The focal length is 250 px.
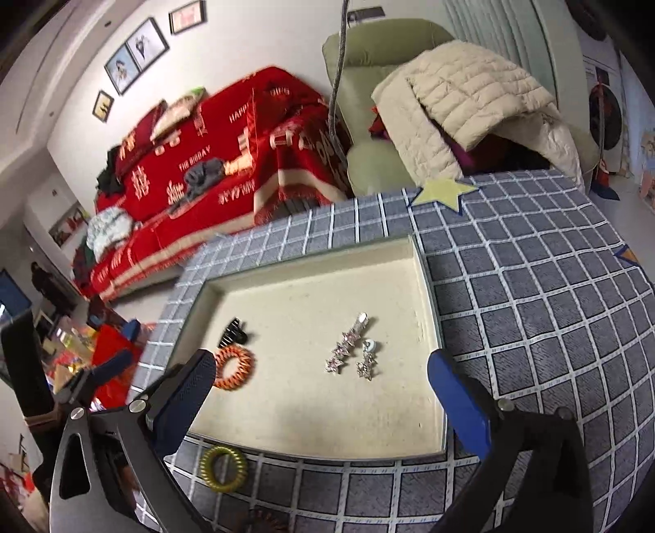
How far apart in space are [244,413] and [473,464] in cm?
20.9

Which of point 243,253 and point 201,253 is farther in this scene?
point 201,253

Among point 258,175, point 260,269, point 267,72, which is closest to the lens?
point 260,269

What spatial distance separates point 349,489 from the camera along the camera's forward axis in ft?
0.46

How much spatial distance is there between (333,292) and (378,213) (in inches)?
5.92

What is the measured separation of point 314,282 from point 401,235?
0.12 metres

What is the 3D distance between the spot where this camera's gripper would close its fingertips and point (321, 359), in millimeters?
108

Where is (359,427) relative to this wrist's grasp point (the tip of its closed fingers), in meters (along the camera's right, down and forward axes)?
(0.030, 0.080, 0.046)

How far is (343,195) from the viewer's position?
2.870ft

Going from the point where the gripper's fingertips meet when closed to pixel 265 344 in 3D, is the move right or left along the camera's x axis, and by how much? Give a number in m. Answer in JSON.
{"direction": "left", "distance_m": 0.062}

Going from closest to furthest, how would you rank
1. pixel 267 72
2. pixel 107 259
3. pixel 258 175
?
pixel 258 175, pixel 267 72, pixel 107 259

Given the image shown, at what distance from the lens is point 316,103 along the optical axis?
3.898ft

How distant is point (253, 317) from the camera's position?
303mm

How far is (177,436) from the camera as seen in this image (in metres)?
0.07

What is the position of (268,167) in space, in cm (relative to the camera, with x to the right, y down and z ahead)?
(-19.0, -40.8, 84.0)

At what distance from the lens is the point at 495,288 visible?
20.7cm

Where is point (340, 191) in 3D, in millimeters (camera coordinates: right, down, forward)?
(71, -318, 867)

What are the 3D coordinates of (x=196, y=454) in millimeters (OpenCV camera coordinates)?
(-132, 185, 197)

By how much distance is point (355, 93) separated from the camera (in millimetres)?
879

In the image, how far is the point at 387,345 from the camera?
216mm

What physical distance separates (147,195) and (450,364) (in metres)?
2.24

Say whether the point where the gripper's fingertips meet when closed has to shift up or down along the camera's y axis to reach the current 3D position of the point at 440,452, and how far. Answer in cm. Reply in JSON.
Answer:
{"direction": "down", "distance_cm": 6.9}

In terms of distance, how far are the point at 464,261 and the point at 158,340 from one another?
456 mm

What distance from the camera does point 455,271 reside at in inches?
9.41

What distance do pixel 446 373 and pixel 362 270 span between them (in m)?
0.21

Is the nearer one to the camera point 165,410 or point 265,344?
point 165,410

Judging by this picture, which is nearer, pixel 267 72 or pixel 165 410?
pixel 165 410
